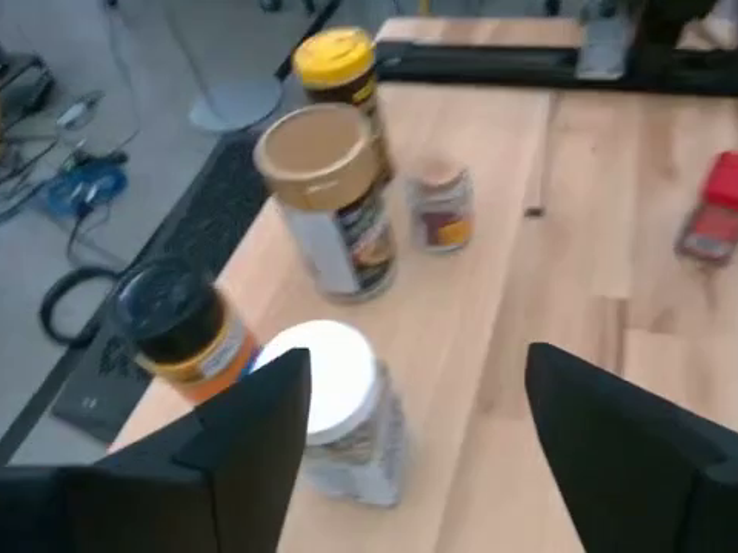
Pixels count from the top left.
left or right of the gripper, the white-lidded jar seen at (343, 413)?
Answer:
left
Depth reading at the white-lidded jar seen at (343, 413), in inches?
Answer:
6.6
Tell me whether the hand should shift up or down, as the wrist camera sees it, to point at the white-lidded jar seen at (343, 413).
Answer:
down
